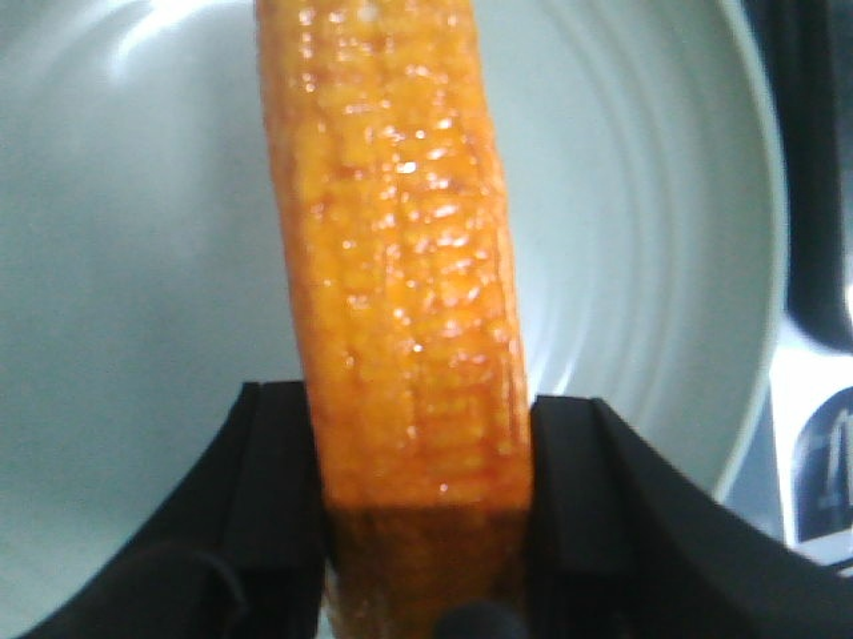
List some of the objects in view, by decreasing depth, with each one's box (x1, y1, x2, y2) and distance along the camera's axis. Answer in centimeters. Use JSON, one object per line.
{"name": "black plastic object", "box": [793, 387, 853, 542], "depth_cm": 14.5}
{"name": "light green plate", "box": [0, 0, 786, 636], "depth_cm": 13.1}
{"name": "black plastic object", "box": [528, 397, 853, 639], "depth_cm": 8.2}
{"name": "black plastic object", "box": [23, 382, 325, 639], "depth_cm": 7.7}

